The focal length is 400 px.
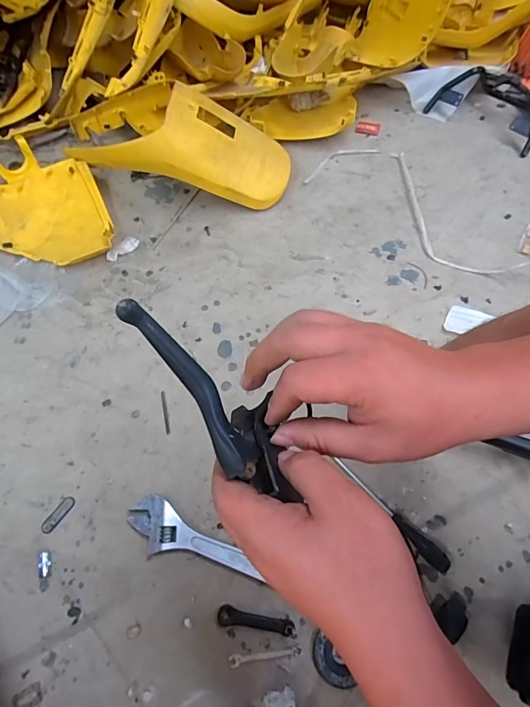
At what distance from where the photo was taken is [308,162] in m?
1.14

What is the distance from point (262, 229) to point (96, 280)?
436 millimetres

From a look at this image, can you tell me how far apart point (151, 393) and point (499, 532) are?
0.71 meters

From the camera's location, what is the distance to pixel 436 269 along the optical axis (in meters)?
0.97

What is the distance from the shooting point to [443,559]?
0.67 meters

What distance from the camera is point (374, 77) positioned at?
1.20 m

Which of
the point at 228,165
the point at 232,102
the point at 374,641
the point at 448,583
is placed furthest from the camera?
the point at 232,102

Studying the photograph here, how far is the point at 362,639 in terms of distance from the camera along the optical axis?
186mm

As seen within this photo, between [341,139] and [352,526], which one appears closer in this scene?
[352,526]

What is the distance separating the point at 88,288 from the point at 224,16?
0.91 m

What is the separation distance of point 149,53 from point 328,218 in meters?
0.68

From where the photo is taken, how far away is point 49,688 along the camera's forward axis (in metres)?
0.62

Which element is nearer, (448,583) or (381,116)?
(448,583)

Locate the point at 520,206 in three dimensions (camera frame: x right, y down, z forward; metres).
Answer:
(0.675, -0.387, 1.056)

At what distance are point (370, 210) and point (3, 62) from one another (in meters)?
1.24

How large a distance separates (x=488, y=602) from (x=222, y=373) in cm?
62.8

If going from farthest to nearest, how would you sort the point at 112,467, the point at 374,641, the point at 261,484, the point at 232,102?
the point at 232,102
the point at 112,467
the point at 261,484
the point at 374,641

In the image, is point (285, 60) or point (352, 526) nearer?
point (352, 526)

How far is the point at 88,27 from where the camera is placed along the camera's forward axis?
3.714 feet

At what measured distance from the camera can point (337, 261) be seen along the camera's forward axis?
3.261ft

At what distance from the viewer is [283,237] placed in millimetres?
1023

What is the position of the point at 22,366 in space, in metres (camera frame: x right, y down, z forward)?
(-0.533, 0.030, 0.879)

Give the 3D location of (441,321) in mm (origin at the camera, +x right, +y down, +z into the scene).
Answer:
(400, -72, 906)
